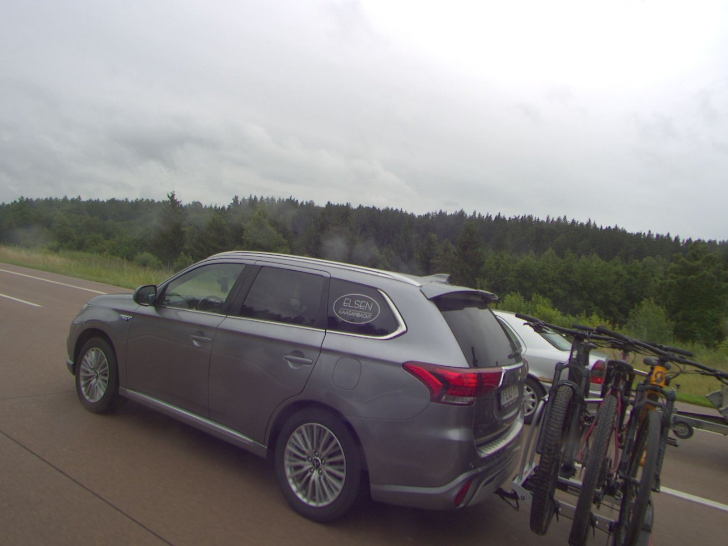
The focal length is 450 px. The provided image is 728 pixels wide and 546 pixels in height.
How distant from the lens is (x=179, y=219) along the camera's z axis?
246ft

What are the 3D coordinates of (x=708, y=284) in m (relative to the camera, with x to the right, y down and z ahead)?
(26.49, 0.85, 34.19)

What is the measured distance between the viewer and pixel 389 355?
106 inches

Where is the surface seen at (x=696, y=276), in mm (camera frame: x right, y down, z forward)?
(25210, 240, 33696)

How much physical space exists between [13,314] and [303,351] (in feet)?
30.6

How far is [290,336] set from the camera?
121 inches

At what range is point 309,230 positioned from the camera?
217 ft

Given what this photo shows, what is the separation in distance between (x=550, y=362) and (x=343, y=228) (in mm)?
59813

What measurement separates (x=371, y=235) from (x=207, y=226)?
97.5ft

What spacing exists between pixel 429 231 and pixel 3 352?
70438 mm

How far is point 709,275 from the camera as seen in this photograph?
112 feet

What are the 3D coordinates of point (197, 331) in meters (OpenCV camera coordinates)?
(-1.32, 0.45, 3.56)

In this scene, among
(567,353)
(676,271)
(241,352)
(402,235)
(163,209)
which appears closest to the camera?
(567,353)

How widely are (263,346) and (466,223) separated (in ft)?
172

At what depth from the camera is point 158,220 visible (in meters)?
72.0

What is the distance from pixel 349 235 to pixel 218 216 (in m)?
34.6

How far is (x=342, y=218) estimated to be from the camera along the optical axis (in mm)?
62022

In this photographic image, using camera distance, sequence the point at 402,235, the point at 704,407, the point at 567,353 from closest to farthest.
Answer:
1. the point at 567,353
2. the point at 704,407
3. the point at 402,235

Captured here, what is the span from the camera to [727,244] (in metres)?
58.6

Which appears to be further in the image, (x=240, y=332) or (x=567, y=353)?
(x=240, y=332)

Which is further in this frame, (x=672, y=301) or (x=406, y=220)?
(x=406, y=220)

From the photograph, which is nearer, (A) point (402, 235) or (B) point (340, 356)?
(B) point (340, 356)

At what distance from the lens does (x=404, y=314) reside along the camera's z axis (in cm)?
276
